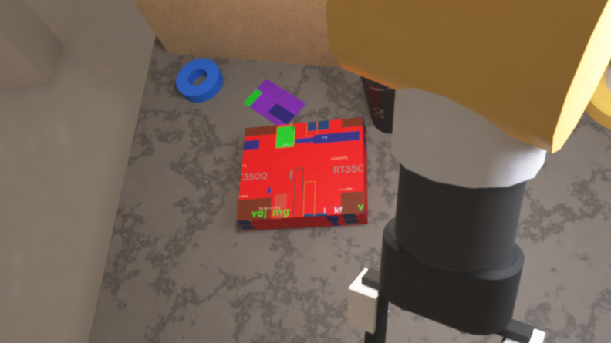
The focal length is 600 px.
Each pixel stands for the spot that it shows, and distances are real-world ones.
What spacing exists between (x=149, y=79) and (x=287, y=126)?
29.3 centimetres

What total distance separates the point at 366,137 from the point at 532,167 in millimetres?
591

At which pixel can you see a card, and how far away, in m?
(275, 103), 0.921 m

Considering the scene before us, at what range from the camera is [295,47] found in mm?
909

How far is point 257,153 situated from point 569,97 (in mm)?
647

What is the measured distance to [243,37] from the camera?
922 mm

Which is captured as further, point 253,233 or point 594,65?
point 253,233

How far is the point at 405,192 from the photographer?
293 millimetres

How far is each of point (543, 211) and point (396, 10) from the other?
1.930 ft

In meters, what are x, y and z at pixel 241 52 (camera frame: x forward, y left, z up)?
(0.962, 0.102, 0.189)

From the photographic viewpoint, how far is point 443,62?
232mm

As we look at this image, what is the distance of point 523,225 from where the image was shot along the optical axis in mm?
746

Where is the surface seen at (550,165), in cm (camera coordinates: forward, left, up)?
(77.3, -31.7, 0.8)

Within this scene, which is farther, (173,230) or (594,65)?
(173,230)

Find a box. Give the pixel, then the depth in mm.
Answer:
[304,176], 808 mm

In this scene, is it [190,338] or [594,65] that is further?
[190,338]

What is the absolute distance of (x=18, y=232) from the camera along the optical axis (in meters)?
1.780

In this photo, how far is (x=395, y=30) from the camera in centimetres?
23.7

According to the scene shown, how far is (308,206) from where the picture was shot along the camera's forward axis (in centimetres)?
78.5
